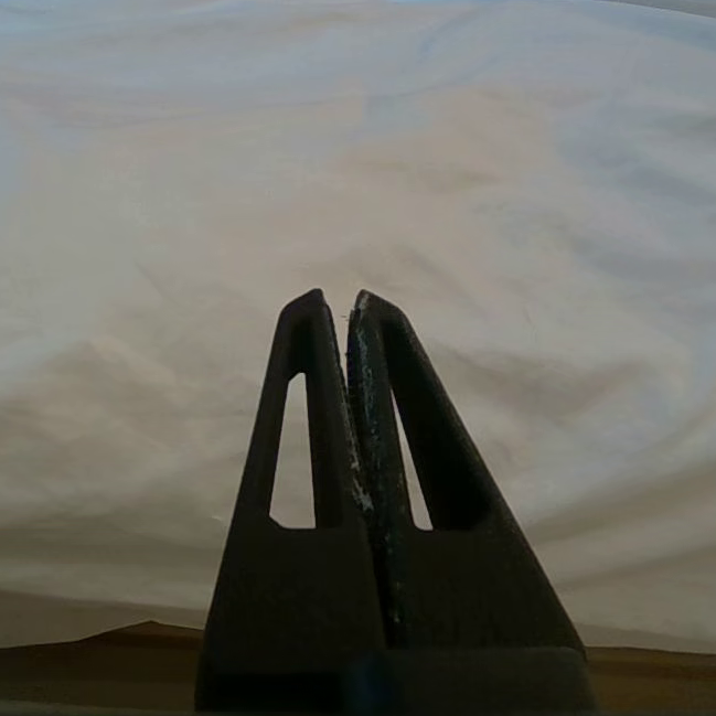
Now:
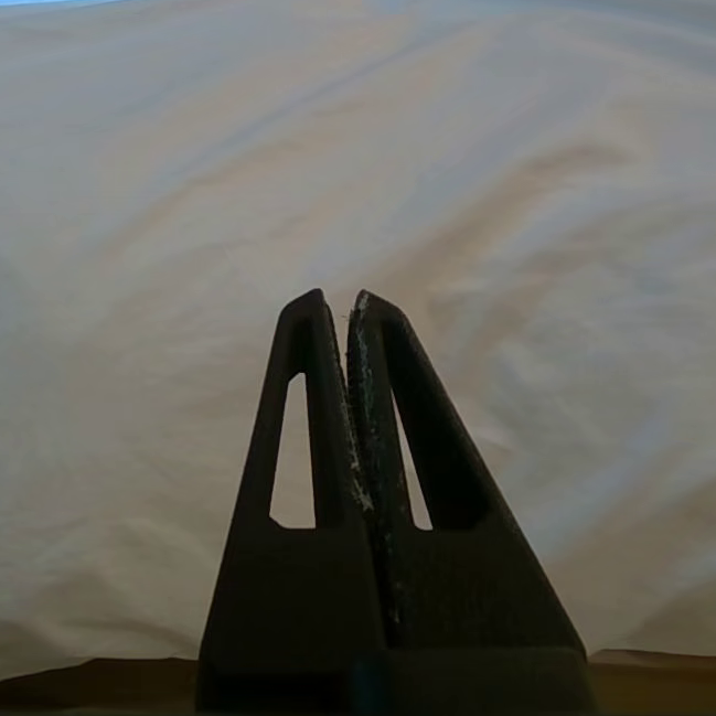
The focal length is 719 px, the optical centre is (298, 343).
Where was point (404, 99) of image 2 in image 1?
[400, 92]
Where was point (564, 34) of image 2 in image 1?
[561, 27]
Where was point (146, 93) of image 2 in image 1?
[141, 85]
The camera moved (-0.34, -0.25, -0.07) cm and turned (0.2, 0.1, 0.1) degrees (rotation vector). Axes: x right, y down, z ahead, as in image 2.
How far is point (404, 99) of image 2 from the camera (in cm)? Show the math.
Same point in image 1: (400, 92)
Lens distortion: small
Corrected for the turn = (400, 92) rotated by (-0.2, -0.1, -0.1) degrees = (398, 95)
Disparity in x = 398 − 404 = -6 px, too small to triangulate
Estimated depth ≈ 37.9 cm
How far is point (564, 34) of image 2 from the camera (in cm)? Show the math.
Same point in image 1: (561, 27)
Lens distortion: small
Corrected for the turn = (561, 27) rotated by (-0.2, -0.1, -0.1) degrees = (559, 30)
Disparity in x = 559 − 564 = -5 px, too small to triangulate
Estimated depth ≈ 40.6 cm
